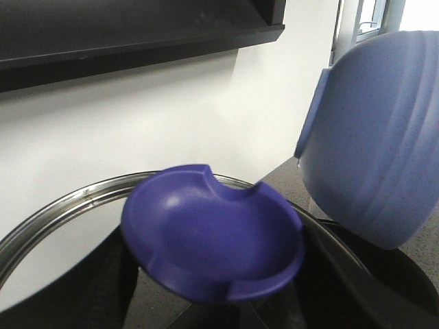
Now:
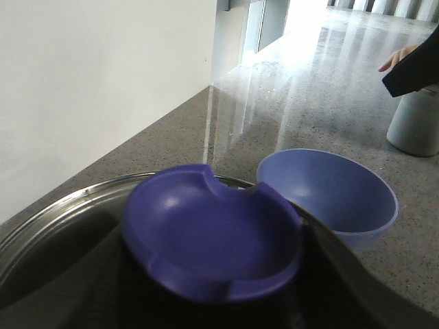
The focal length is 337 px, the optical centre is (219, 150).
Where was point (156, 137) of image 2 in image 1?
[276, 182]
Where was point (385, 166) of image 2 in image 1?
out of view
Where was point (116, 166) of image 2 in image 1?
hidden
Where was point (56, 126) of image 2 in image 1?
[219, 173]
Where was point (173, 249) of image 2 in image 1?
on the gripper
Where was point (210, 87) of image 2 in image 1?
hidden
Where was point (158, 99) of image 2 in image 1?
[278, 152]
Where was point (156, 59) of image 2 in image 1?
[280, 124]
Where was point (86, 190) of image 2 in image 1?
moved
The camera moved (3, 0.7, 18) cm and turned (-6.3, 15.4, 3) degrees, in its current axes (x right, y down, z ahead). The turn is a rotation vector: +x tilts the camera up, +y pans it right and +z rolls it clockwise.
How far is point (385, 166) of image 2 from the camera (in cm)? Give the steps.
Same point in image 1: out of view, so can't triangulate
Depth by eye ~ 54.7 cm
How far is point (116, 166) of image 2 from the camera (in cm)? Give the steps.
Same point in image 1: hidden, so can't triangulate
Depth by eye ~ 46.0 cm
